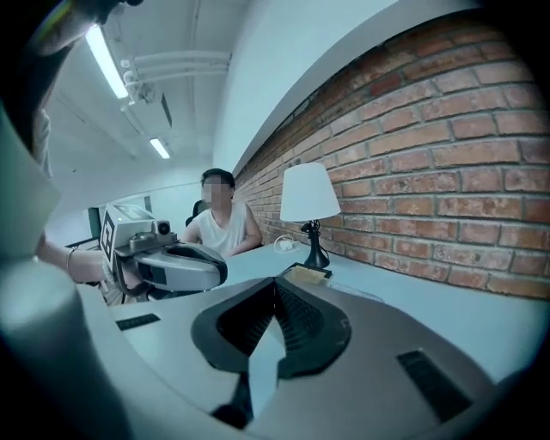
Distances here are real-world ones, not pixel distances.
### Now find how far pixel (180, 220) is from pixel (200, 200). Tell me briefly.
Best guess: 3.825 metres.

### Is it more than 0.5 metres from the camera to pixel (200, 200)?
Yes

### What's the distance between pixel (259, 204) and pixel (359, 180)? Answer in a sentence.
The distance is about 0.937 metres.

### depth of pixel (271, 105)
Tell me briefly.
0.475 metres or so.

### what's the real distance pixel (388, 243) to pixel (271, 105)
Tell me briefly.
Straight line: 0.699 metres.

